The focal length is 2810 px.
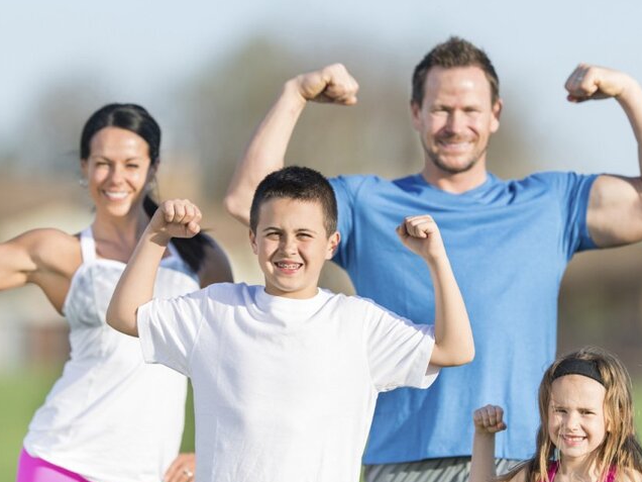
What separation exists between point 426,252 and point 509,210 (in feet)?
5.36

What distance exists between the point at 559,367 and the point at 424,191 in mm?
1586

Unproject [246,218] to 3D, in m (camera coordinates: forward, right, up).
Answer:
(9.32, -0.25, 0.07)

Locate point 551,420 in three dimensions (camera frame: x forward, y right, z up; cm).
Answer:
(813, 67, -52)

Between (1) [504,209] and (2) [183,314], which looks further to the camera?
(1) [504,209]

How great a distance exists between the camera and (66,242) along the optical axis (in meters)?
10.0

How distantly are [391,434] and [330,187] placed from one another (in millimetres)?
1426

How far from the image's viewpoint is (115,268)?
993 cm

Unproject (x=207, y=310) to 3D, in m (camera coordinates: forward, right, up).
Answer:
(8.04, -0.32, -0.20)

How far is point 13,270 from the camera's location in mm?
9934

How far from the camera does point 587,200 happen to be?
9.64m

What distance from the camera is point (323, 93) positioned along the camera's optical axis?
937cm

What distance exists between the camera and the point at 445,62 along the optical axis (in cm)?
950

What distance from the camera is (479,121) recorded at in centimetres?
940

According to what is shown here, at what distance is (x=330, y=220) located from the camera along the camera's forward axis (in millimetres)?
7964

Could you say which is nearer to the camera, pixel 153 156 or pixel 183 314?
pixel 183 314

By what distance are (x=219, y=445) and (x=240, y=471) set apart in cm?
13

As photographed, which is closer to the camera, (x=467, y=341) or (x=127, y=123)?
(x=467, y=341)

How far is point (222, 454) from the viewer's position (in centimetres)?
778

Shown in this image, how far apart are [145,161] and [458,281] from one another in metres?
1.51

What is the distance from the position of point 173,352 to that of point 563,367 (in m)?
1.13
